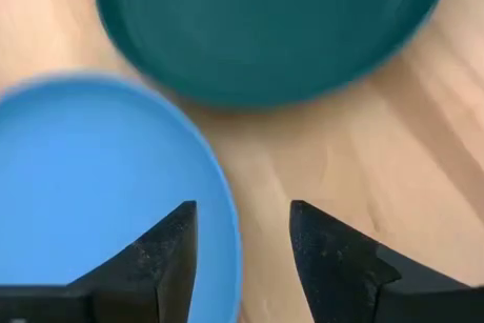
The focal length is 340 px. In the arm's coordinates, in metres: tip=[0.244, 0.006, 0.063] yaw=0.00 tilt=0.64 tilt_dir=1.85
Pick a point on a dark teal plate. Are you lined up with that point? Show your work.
Dark teal plate: pixel (270, 26)
Where the gripper would land if it went straight down: (265, 225)
Offset right in the picture ≈ 0.007 m
Offset up in the picture ≈ 0.118 m
Picture right, in the arm's axes = (cos(yaw), sin(yaw)) = (cos(0.00), sin(0.00)) = (1.000, 0.000)
Picture up, in the arm's axes = (-sin(yaw), cos(yaw)) = (0.000, 1.000)
Move = offset right × picture right + offset up × picture up = 0.007 × (1.000, 0.000) + 0.118 × (0.000, 1.000) = (0.007, 0.118) m
Goal = tip + move = (0.244, 0.006) + (0.007, 0.118) = (0.251, 0.124) m
Distance to move = √(0.007² + 0.118²) = 0.118 m
Lined up (within 0.02 m)? 0.118 ≥ 0.02, so no
